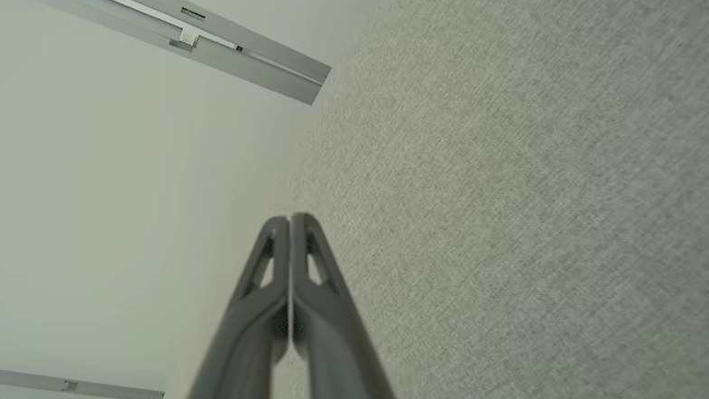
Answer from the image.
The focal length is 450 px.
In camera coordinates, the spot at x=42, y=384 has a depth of 105.2 centimetres.
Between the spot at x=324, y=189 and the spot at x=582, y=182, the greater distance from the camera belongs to the spot at x=324, y=189.
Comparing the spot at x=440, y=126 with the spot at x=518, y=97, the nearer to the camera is the spot at x=518, y=97.
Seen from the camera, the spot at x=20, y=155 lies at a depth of 68.7 centimetres.
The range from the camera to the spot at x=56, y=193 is 74.7 centimetres.
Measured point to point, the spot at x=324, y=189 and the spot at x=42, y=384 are 116.4 centimetres apart.
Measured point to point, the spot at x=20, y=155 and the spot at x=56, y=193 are 9.4 centimetres apart.
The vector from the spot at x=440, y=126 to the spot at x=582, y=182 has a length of 9.1 centimetres.
